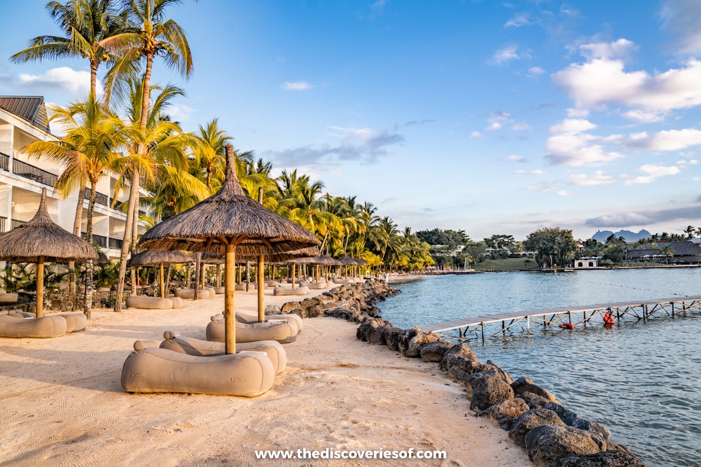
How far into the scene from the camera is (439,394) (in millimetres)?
6199

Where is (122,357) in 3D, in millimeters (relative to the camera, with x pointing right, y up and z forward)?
(-4439, -2415, 8359)

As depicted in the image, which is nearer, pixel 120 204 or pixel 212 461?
pixel 212 461

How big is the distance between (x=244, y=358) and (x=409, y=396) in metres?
2.35

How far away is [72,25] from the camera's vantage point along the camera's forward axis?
63.6 feet

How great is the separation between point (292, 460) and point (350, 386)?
250 cm

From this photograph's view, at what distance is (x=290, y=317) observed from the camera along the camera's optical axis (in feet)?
36.1

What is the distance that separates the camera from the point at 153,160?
50.3 ft

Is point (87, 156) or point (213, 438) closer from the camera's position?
point (213, 438)

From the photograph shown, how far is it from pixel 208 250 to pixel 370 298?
22.7 meters

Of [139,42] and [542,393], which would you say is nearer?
[542,393]

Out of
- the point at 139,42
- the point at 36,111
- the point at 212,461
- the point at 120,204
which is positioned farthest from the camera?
the point at 120,204

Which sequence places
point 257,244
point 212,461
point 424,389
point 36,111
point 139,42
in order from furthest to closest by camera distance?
point 36,111, point 139,42, point 257,244, point 424,389, point 212,461

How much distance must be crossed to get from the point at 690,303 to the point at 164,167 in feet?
97.5

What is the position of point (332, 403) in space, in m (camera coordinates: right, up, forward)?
(-0.24, -2.22, 5.63)

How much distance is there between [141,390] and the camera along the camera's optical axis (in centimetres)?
577

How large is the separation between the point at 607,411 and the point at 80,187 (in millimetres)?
16732

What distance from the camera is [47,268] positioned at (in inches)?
742

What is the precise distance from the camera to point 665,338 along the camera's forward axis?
17.2 m

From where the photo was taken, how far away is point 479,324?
58.6 feet

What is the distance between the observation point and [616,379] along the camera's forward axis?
1078cm

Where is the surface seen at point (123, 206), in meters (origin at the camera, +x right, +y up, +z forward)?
(-15.25, 1.79, 28.88)

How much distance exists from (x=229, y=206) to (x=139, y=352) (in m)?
2.37
